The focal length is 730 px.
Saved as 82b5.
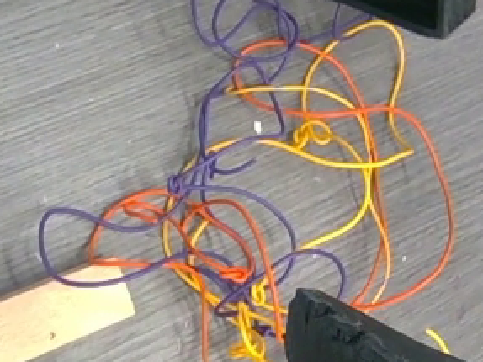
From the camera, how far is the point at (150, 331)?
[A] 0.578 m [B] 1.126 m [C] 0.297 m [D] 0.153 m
[C]
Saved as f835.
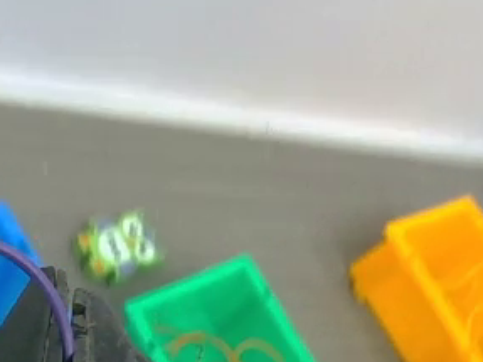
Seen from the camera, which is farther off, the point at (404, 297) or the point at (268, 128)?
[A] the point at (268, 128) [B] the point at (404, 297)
[A]
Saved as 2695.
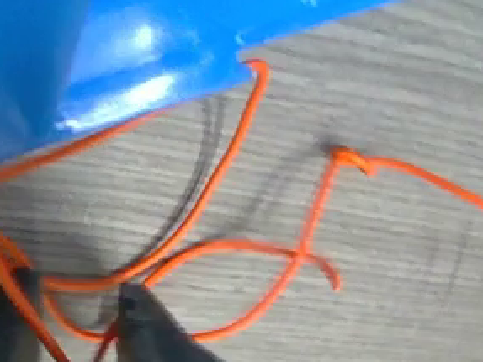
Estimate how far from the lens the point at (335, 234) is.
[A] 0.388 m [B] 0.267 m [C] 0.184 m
[C]
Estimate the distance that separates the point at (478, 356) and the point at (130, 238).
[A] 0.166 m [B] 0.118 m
[B]
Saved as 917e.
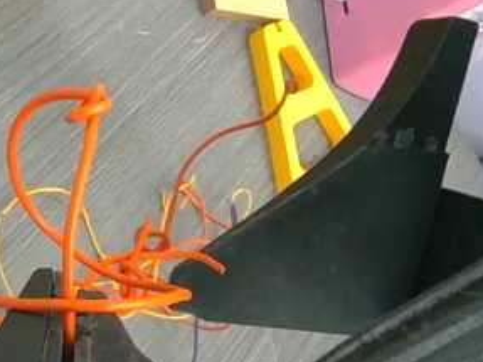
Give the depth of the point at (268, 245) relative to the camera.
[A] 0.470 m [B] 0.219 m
[B]
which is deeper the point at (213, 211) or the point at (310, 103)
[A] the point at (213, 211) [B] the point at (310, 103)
[B]
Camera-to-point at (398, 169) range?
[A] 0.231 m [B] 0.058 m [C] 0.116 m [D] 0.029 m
[A]
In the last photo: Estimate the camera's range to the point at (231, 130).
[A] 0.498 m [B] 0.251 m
[A]
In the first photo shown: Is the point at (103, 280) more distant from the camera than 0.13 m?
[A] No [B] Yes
[B]
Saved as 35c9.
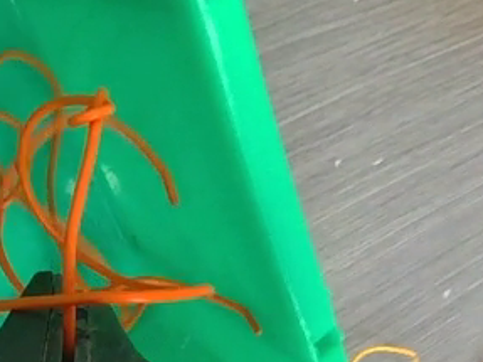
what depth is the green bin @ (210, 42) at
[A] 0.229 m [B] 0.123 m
[B]
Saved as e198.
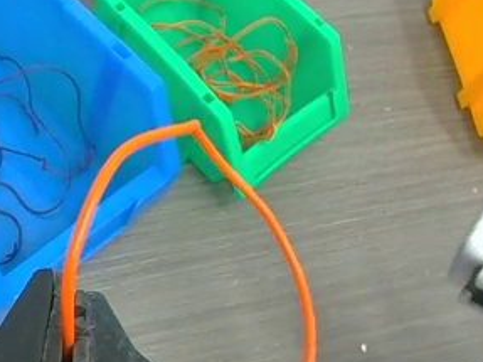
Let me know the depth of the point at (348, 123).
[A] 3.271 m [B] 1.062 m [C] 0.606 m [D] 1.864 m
[C]
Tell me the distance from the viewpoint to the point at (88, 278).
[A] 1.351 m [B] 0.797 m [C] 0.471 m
[C]
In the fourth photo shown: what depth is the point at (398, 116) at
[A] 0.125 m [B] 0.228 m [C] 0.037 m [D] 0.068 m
[B]
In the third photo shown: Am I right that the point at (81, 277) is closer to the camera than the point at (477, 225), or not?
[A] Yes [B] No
[A]
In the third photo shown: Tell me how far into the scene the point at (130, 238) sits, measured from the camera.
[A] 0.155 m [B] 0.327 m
[A]
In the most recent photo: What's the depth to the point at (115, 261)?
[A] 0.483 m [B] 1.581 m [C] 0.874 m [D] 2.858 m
[A]
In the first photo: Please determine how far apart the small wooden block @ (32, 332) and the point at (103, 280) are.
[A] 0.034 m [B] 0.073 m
[A]
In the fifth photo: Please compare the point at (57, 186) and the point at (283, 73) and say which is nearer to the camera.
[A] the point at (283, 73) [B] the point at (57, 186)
[B]
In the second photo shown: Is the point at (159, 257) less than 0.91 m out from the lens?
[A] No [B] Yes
[B]
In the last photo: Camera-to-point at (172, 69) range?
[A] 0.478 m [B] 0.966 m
[A]
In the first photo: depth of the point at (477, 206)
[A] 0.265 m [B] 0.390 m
[B]
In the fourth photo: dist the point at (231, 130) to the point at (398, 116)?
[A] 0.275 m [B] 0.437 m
[A]
